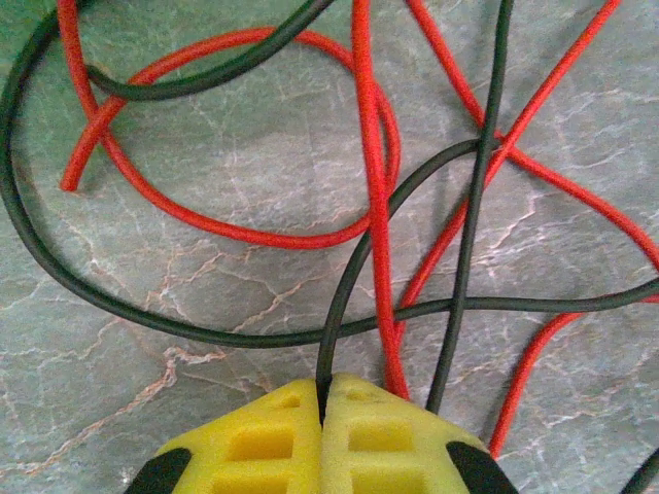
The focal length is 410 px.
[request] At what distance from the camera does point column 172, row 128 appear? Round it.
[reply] 0.10 m
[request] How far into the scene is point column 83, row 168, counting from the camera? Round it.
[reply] 0.09 m
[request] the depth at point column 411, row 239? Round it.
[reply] 0.11 m
